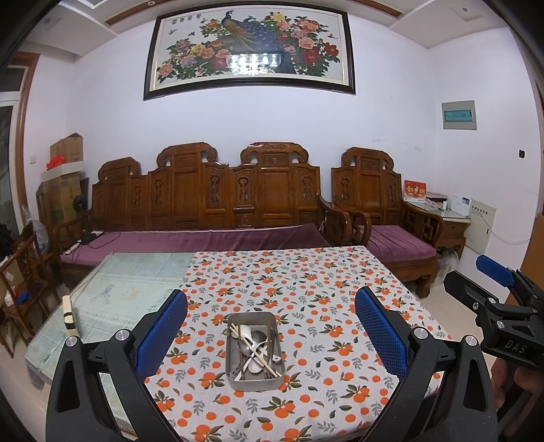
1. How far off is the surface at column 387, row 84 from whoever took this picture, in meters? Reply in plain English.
Along the camera's viewing axis, the surface at column 387, row 84 is 1.361 meters out.
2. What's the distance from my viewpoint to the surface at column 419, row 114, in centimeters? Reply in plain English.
The surface at column 419, row 114 appears at a camera distance of 144.9 centimeters.
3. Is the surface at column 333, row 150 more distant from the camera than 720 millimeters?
Yes.
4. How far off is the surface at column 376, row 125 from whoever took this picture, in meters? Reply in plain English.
The z-distance from the camera to the surface at column 376, row 125 is 1.498 meters.
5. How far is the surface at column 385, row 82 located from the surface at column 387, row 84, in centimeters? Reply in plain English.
A string stretched from the surface at column 385, row 82 to the surface at column 387, row 84 would measure 3.3 centimeters.
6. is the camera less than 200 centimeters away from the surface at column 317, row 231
Yes.
